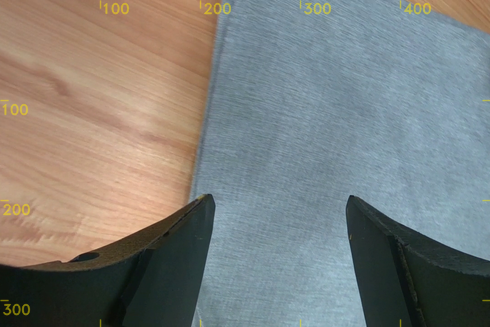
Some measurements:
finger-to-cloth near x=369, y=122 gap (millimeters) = 118
